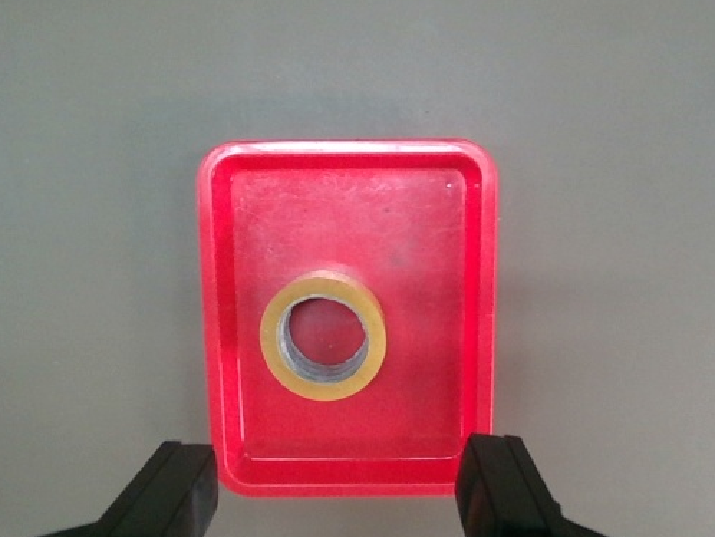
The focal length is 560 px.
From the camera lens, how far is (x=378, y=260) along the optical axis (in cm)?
52.6

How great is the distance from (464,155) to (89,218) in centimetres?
35.5

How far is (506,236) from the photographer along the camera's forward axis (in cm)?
51.9

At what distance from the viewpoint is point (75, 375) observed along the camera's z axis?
557 millimetres

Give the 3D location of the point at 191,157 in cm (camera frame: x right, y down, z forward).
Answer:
(-15.4, -10.3, 52.2)

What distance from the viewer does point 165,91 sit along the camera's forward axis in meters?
0.515

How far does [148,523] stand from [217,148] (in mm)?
399

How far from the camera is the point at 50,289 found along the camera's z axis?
546mm

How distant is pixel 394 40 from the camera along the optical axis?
0.499 metres

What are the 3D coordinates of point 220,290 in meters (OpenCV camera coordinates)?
(-0.126, 0.021, 0.517)

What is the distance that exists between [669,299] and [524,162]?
0.193 m

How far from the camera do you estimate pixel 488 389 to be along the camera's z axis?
1.681ft

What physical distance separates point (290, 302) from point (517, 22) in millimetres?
321

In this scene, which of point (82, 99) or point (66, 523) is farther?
point (66, 523)

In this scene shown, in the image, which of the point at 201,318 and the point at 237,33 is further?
the point at 201,318

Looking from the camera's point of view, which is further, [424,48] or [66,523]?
[66,523]

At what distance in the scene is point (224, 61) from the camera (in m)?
0.509

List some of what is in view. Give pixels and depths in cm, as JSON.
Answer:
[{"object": "red tray", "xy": [231, 286], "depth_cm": 53.2}, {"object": "tape", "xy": [322, 335], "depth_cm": 53.9}]
